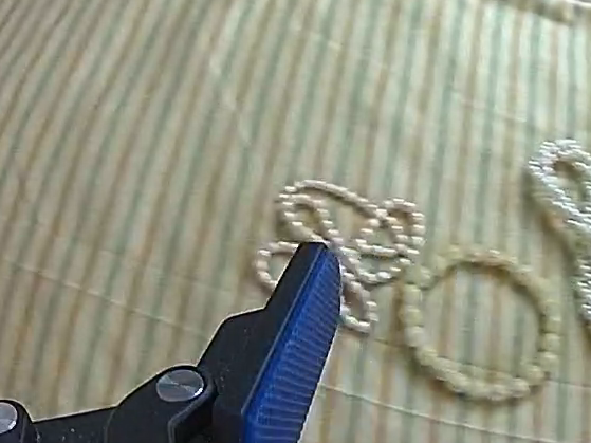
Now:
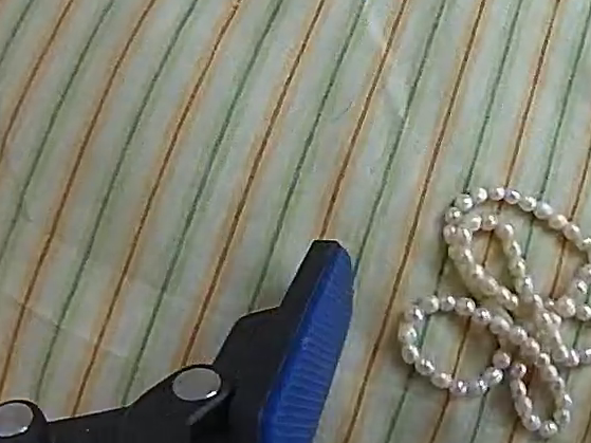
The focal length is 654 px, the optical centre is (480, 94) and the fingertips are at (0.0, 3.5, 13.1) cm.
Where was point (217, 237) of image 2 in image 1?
[147, 224]
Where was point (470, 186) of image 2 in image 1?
[293, 181]
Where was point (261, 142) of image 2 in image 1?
[169, 170]
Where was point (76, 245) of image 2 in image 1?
[68, 236]
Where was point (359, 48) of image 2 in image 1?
[220, 111]
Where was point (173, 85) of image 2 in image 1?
[117, 144]
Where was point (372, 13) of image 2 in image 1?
[226, 91]
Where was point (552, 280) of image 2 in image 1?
[352, 231]
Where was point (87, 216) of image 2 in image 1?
[73, 219]
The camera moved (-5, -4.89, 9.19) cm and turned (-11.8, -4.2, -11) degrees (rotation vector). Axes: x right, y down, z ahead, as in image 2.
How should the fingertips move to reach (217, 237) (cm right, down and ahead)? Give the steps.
Same point in image 1: (147, 224)
Lens distortion: significant, but it mostly cancels in the depth
With the camera's turn undone = (147, 224) rotated by (11.8, 4.2, 11) degrees = (203, 28)
Parallax in y = 28 − 237 = -209 px
Pixels from centre = 28 − 94 = -66 px
Depth = (focal length × move down − pixels from centre × move ahead) ÷ parallax = (654 × (-4.89) − (-66) × 9.19) ÷ (-209) = (-3198.06 − (-606.54)) ÷ (-209) = -2591.52 ÷ (-209) = 12.4 cm
Right of the camera ≈ -5.4 cm
Down from the camera ≈ 2.9 cm
From the fingertips = (right, down, depth) − fingertips = (-5.4, 2.9, 12.4) − (0.0, 3.5, 13.1) = (-5.4, -0.6, -0.7) cm
Between the fingers? no
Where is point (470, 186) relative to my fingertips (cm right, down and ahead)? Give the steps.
Same point in image 1: (293, 181)
Lens distortion: small
With the camera's turn undone = (293, 181) rotated by (11.8, 4.2, 11) degrees = (344, 14)
Parallax in y = 14 − 186 = -172 px
Pixels from centre = 14 − 94 = -80 px
Depth = (focal length × move down − pixels from centre × move ahead) ÷ parallax = (654 × (-4.89) − (-80) × 9.19) ÷ (-172) = (-3198.06 − (-735.2)) ÷ (-172) = -2462.86 ÷ (-172) = 14.3 cm
Right of the camera = (x − centre x) × depth ÷ focal length = (470 − 480) × 14.3 ÷ 654 = -0.2 cm
Down from the camera = (y − centre y) × depth ÷ focal length = (186 − 94) × 14.3 ÷ 654 = 2.0 cm
From the fingertips = (right, down, depth) − fingertips = (-0.2, 2.0, 14.3) − (0.0, 3.5, 13.1) = (-0.2, -1.5, 1.2) cm
Between the fingers? no
